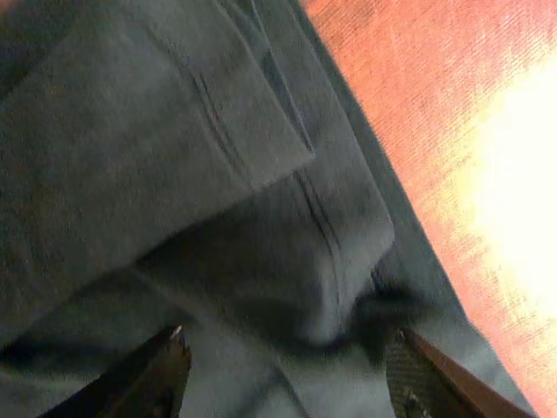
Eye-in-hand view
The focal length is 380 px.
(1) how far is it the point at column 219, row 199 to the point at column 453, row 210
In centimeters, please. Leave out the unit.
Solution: 8.8
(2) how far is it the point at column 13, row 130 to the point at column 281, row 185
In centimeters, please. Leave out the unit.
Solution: 10.7
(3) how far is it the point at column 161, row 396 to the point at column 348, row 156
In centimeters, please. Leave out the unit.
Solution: 9.9
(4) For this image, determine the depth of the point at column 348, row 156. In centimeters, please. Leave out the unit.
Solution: 14.1
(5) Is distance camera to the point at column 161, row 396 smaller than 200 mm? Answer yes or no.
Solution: Yes.
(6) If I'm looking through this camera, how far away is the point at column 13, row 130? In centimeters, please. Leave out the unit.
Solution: 14.8
